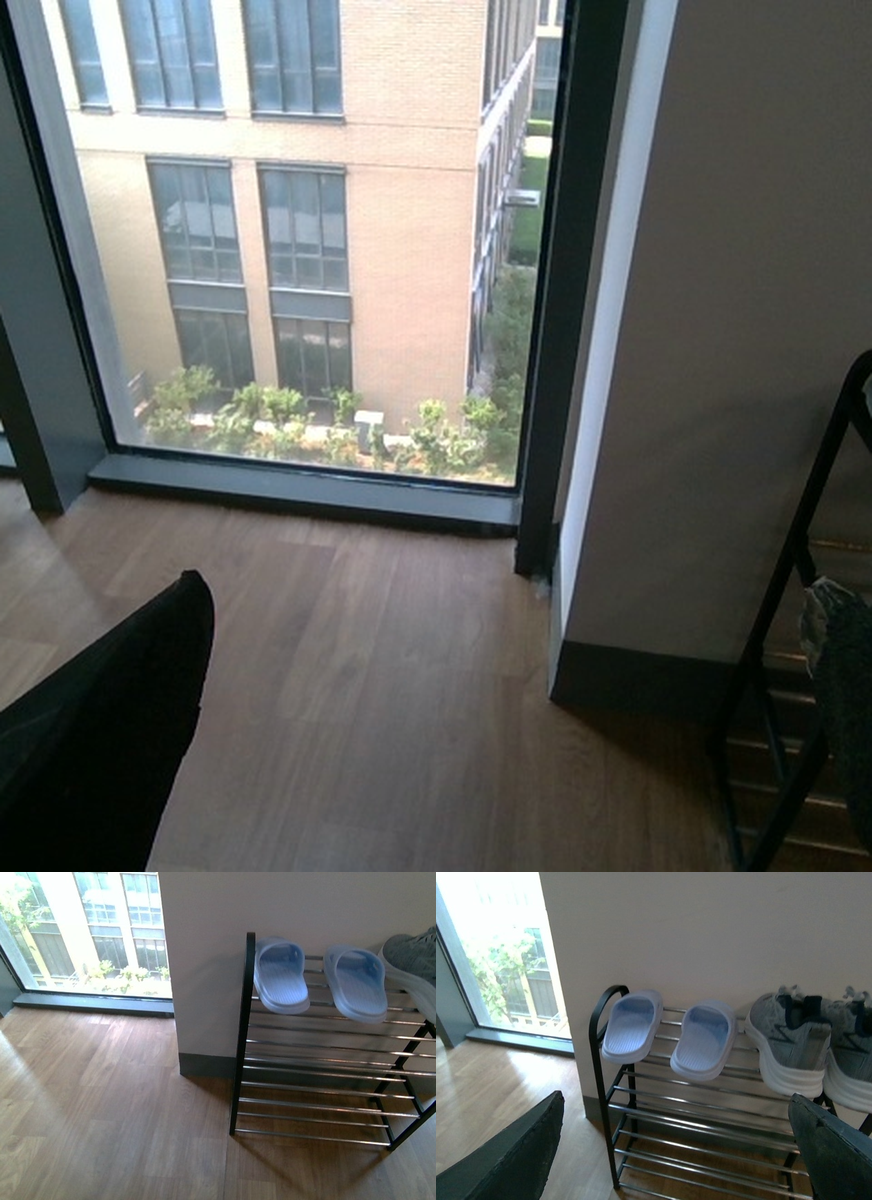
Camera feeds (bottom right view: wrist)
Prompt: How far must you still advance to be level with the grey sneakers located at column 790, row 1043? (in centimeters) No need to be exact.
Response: Around 25 centimeters to go.

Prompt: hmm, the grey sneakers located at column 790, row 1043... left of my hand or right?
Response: Should be right.

